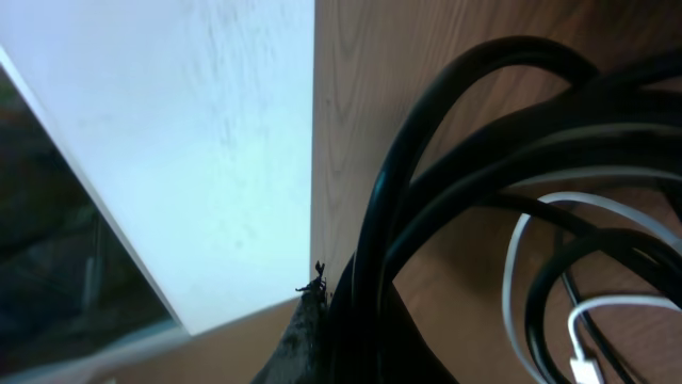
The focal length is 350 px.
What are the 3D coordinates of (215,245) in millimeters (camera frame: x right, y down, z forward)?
(-252, 115, 714)

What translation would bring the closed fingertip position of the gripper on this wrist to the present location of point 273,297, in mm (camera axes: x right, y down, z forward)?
(-180, 263, 868)

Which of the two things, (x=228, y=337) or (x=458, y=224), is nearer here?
(x=458, y=224)

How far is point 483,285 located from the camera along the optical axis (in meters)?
0.287

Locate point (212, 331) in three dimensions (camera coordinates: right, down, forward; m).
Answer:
(-0.345, 0.388, 0.949)

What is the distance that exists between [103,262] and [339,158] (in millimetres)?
866

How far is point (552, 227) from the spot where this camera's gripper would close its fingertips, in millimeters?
178

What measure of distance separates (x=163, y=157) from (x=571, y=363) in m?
0.538

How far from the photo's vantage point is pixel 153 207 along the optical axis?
581mm

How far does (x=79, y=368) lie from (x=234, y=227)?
586 mm

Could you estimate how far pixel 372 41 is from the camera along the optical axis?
0.350 m

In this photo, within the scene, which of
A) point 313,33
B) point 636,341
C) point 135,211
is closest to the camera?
point 636,341

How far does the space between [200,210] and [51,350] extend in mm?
634

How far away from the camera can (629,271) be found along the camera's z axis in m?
0.177

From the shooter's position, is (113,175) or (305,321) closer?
(305,321)

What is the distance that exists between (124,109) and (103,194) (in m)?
0.158

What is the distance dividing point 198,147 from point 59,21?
0.221 meters

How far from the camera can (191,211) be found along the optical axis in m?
0.622

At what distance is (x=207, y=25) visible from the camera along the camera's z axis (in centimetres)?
42.0

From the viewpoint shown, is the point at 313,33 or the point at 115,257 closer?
the point at 313,33

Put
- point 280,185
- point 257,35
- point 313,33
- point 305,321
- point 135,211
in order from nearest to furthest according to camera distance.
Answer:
point 305,321, point 257,35, point 313,33, point 135,211, point 280,185

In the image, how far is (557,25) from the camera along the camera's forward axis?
179mm

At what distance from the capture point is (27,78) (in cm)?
38.6

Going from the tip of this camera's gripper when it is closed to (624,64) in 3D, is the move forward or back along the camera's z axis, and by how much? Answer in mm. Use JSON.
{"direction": "forward", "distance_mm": 61}

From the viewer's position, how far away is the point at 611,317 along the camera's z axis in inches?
7.57

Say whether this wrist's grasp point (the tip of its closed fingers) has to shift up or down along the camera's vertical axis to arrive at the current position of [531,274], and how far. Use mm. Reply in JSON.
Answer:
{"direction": "down", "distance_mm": 23}

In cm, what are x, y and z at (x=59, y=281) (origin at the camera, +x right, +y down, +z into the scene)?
(-77.2, 25.2, 94.8)
